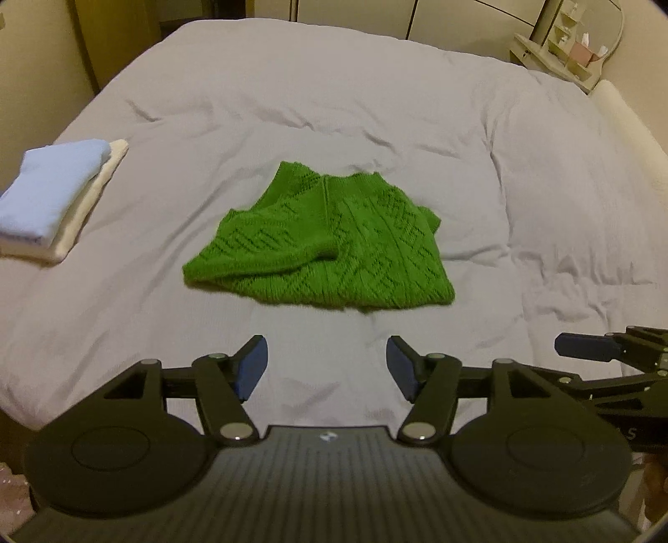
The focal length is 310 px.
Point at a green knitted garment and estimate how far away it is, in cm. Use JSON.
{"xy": [321, 240], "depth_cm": 44.5}
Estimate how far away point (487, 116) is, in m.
0.725
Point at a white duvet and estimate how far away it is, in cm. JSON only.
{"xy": [553, 240], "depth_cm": 53.4}
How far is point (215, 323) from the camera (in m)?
0.406
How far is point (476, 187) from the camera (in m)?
0.619
